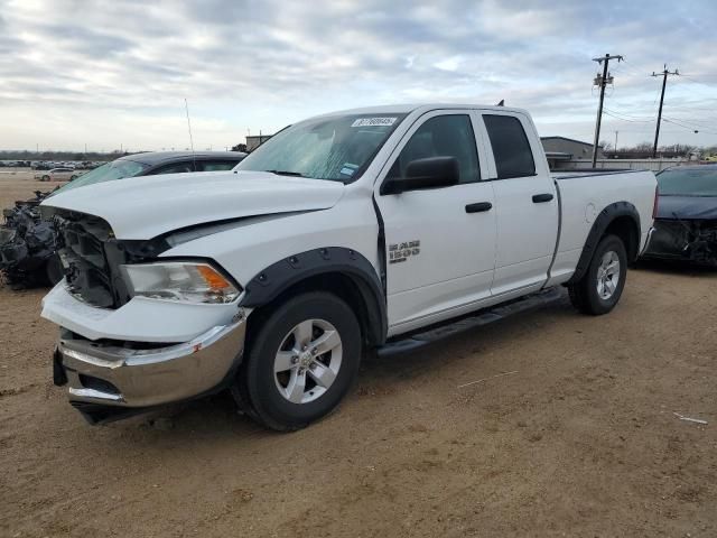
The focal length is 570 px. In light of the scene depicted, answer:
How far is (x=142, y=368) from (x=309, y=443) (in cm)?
111

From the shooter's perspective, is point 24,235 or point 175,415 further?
point 24,235

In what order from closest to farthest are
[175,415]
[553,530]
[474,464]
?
1. [553,530]
2. [474,464]
3. [175,415]

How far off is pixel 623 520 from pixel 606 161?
52552mm

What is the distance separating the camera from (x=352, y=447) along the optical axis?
333cm

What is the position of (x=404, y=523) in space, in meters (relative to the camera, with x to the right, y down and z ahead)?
(0.22, 1.18, 2.65)

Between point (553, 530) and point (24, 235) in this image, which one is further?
point (24, 235)

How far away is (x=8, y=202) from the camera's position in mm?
22297

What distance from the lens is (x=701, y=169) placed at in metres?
9.53

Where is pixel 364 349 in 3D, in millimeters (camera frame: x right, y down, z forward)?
(52, 673, 4816)

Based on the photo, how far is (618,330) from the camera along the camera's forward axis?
18.4 feet

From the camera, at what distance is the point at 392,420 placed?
3664 millimetres

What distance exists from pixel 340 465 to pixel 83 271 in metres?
1.84

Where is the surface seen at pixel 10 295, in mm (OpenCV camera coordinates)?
(-4336, 328, 7141)

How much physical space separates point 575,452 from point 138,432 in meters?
2.62

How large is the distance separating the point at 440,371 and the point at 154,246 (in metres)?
2.49

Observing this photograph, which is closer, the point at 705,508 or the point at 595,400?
the point at 705,508

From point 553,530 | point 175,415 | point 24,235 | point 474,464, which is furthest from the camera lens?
point 24,235

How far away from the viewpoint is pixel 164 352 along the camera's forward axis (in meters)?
2.80

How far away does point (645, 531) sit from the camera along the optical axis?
2.58m

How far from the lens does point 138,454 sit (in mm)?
3305

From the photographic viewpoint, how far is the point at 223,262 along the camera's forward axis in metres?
2.92

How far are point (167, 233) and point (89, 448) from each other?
1445mm
